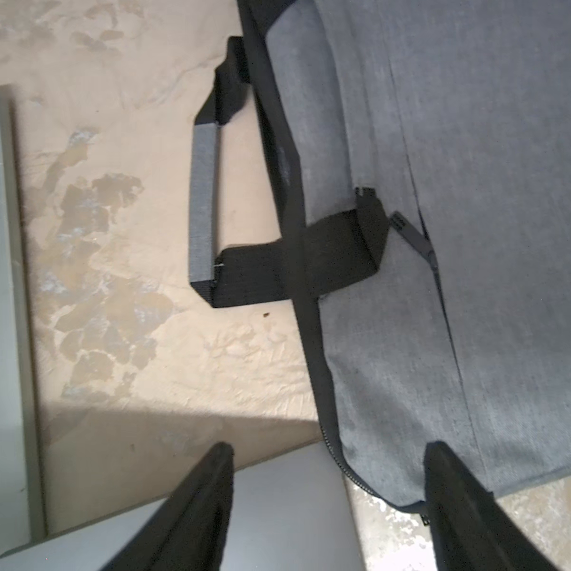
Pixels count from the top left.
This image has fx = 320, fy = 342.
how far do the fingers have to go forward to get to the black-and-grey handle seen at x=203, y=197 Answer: 154 millimetres
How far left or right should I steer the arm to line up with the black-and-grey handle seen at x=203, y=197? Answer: 87 millimetres left
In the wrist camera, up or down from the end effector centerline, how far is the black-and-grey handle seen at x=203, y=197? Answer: 40 millimetres up
